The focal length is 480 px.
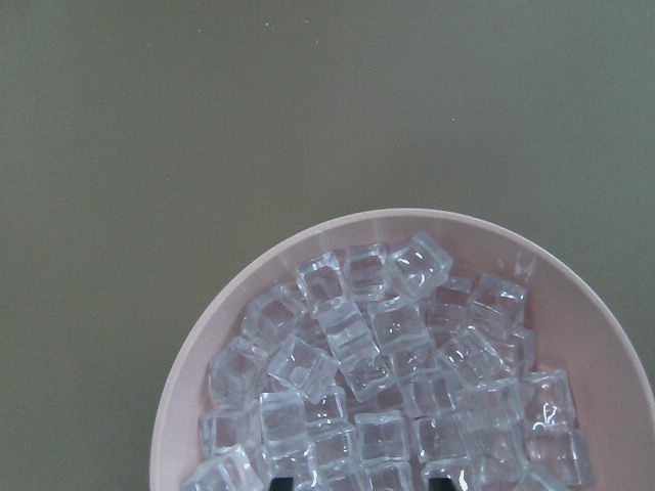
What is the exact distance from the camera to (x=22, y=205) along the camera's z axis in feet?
0.925

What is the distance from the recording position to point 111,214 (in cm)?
28.3

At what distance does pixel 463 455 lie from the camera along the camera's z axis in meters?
0.228

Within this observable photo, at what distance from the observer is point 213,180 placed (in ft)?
0.942

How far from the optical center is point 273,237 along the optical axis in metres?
0.284

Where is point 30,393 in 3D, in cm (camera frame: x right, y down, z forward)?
(-17.0, 8.3, 27.0)

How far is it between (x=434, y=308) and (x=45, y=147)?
0.807 ft

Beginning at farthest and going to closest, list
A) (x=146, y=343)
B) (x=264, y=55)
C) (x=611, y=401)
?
(x=264, y=55) → (x=146, y=343) → (x=611, y=401)

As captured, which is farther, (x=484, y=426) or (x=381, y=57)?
(x=381, y=57)

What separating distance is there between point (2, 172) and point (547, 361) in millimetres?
324

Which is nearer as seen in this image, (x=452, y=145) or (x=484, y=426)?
(x=484, y=426)

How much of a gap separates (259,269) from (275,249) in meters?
0.011

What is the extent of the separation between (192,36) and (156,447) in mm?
239

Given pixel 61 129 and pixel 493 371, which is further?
pixel 61 129

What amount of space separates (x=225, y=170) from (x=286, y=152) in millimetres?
38

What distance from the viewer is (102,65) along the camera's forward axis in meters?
0.293

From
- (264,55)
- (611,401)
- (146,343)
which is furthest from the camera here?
(264,55)

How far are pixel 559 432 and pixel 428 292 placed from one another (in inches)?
3.57

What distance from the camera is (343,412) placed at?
0.740 ft

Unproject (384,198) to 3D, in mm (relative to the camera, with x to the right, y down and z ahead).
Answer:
(34, -30, 289)

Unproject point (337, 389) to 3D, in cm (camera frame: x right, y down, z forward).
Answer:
(0.4, 6.6, 22.4)

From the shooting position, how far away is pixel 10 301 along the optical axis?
276 mm

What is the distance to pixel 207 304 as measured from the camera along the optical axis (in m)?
0.279
